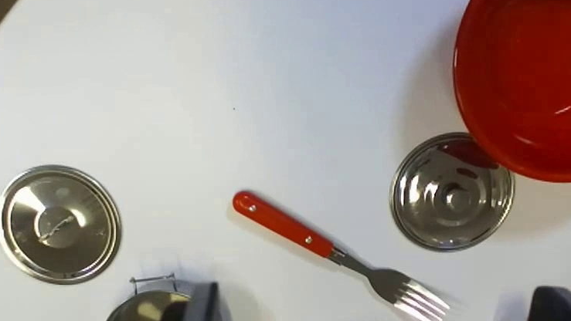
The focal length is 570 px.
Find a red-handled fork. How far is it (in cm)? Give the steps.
Location: (337, 253)
Edge pixels: (237, 193), (444, 317)
Size in the image = √((444 − 237)² + (317 − 193)²) = 241 px
Actual size ≈ 20.3 cm
Depth = focal length × actual size ÷ size in the image = 570 × 20.3 ÷ 241 = 48.0 cm
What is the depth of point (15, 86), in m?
0.427
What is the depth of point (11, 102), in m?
0.431
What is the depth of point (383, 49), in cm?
41.2
